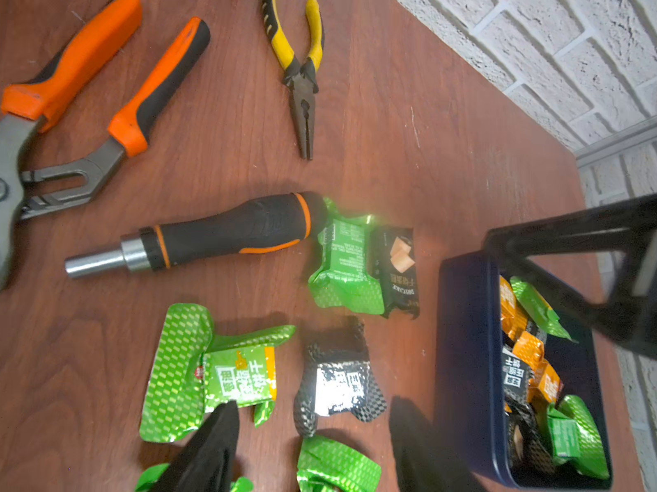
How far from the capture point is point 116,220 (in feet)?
0.522

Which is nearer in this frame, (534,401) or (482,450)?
(482,450)

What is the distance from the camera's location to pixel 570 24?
437 mm

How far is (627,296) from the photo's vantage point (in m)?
0.148

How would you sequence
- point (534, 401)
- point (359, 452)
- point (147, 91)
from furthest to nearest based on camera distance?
1. point (534, 401)
2. point (359, 452)
3. point (147, 91)

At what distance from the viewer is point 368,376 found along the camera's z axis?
196 millimetres

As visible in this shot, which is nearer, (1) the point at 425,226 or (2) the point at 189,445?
(2) the point at 189,445

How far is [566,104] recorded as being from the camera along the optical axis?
1.848ft

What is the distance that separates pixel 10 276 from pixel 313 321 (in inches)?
6.82

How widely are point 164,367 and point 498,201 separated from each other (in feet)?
1.452

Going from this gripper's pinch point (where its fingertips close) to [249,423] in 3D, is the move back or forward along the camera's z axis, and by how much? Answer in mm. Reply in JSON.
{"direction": "forward", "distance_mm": 77}

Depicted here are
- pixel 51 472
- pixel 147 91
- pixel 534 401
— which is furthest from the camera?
pixel 534 401

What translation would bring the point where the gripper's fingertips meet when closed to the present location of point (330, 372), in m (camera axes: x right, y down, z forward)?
(0.005, 0.026, 0.089)

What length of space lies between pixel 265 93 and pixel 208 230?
139 millimetres

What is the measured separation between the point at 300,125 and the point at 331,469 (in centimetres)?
24.3

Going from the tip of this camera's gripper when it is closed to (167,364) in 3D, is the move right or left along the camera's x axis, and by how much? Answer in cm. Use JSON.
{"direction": "left", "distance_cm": 8.8}

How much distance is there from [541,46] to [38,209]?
2.149 feet

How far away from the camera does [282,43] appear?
0.798 feet

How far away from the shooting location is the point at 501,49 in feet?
1.550

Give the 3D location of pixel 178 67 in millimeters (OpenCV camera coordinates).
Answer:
(-99, -109, 179)

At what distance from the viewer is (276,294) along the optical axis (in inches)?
7.87

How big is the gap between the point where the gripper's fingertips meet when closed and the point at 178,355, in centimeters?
10.3

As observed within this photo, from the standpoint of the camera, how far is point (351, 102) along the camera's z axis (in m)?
0.293

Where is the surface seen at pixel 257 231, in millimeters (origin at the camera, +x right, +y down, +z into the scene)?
(-45, -8, 171)

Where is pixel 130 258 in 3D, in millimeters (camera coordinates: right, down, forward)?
(-105, 6, 141)

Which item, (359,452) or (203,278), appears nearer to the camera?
(203,278)

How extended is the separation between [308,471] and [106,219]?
0.189 m
